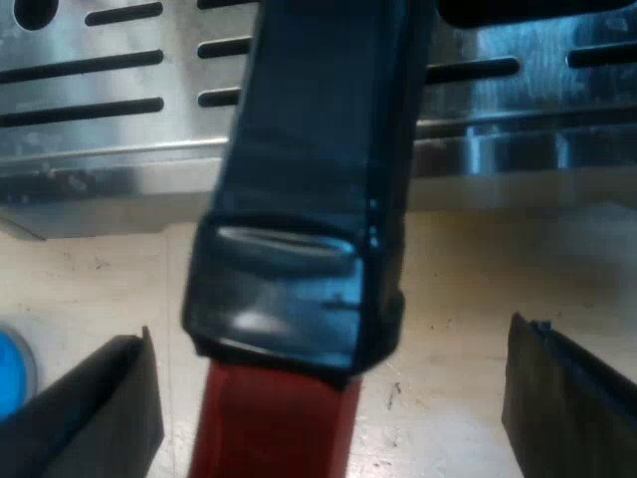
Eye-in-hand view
[INFO] distance from camera to the desk at <478, 269>: 22.0 centimeters.
[INFO] point-to-point distance pixel <125, 396>–pixel <220, 430>: 2.1 centimeters.
[INFO] camera range to pixel <600, 148>: 16.2 centimeters.
[INFO] farther object (pixel <125, 396> | pixel <160, 48>): Pixel <160, 48>.
[INFO] pixel <141, 176> z distance from camera: 20.0 centimeters.
[INFO] further back: pixel <220, 430> or pixel <15, 279>: Pixel <15, 279>.
